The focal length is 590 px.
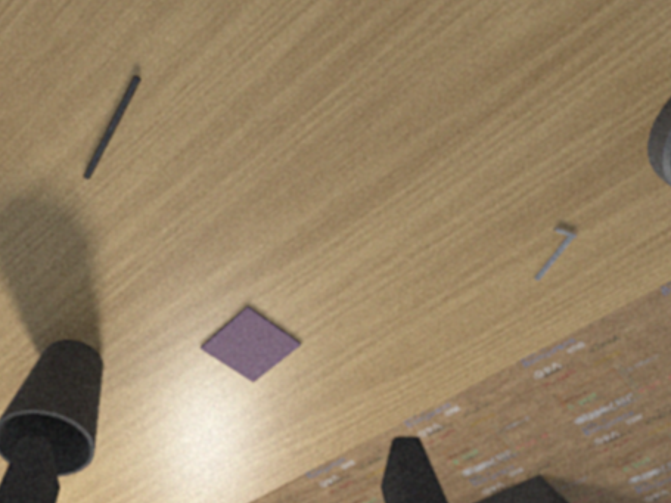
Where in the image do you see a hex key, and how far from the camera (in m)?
(558,251), 0.458 m

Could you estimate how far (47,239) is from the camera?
403 mm

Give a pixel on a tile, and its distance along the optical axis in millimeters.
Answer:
(249, 344), 476 millimeters

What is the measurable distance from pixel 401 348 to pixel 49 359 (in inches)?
11.13

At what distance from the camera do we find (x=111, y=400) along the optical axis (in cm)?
50.0

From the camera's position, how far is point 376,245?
17.31 inches

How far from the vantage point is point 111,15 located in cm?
32.6

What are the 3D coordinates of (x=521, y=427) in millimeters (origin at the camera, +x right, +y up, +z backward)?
(511, -495, -1786)

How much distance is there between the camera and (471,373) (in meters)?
0.525

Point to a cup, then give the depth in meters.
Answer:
(62, 396), 0.401 meters

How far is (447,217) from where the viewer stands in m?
0.433

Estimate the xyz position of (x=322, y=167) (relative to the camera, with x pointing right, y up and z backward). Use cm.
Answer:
(-1.0, 5.6, -39.9)

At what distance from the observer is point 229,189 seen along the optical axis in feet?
1.309

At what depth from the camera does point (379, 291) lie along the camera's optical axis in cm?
46.4

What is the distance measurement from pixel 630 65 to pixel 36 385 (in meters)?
0.445

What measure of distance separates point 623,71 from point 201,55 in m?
0.255
